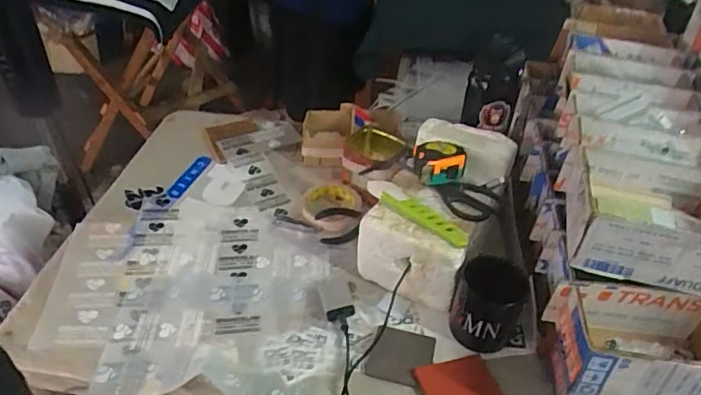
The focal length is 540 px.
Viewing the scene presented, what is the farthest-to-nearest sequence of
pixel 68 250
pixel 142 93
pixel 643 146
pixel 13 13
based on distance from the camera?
1. pixel 142 93
2. pixel 13 13
3. pixel 68 250
4. pixel 643 146

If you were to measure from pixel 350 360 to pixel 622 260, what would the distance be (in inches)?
13.09

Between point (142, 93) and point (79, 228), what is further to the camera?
point (142, 93)

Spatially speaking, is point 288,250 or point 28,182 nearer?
point 288,250

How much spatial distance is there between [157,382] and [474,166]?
500 mm

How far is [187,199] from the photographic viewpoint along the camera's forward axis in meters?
0.904

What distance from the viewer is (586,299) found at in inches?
23.68

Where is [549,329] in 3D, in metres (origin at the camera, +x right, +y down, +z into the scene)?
(0.247, 0.163, 0.676)

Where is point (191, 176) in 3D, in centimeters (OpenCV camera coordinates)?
(-27.9, -3.8, 95.4)

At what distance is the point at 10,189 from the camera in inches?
38.83

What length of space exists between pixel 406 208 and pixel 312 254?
179mm

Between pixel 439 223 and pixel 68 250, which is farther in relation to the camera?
pixel 68 250

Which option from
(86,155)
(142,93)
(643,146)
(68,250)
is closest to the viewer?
(643,146)

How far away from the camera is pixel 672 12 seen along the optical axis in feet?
4.140

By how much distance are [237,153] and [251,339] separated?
41.6 cm

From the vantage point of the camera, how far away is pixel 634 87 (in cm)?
75.7

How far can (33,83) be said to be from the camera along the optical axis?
1.033 metres

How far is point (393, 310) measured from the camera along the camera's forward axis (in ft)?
2.414

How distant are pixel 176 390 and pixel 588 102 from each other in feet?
2.084

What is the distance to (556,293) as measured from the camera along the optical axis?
601mm

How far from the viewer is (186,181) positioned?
947 mm

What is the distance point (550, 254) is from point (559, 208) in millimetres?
66

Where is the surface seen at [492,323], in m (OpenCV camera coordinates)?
(0.173, 0.154, 0.660)
